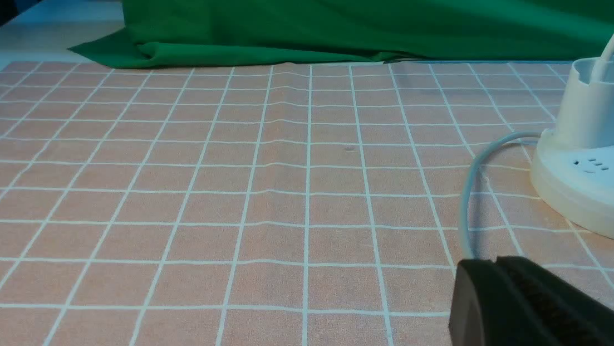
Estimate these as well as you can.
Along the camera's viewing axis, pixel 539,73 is 576 millimeters out.
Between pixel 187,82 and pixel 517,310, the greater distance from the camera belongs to pixel 187,82.
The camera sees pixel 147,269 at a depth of 324 millimeters.
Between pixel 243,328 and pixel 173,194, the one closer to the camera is pixel 243,328.
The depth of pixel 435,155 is 434 millimeters.
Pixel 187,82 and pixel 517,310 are 517 millimeters apart.
